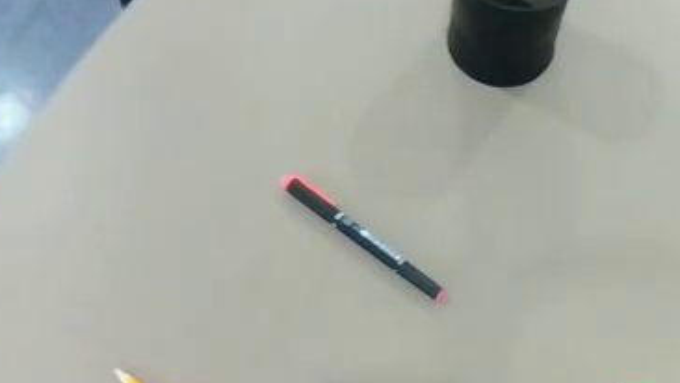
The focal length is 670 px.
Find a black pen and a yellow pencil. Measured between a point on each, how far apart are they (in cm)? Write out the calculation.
Black pen: at (300, 190), depth ≈ 45.7 cm
Yellow pencil: at (127, 378), depth ≈ 42.5 cm
Offset in the image plane ≈ 17.4 cm
Depth offset = 45.7 - 42.5 = 3.2 cm
Total distance = sqrt(offset in the image plane^2 + depth offset^2) = sqrt(17.4^2 + 3.2^2) = 17.7 cm
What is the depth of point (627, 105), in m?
0.484
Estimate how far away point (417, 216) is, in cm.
46.1
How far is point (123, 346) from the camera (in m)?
0.437
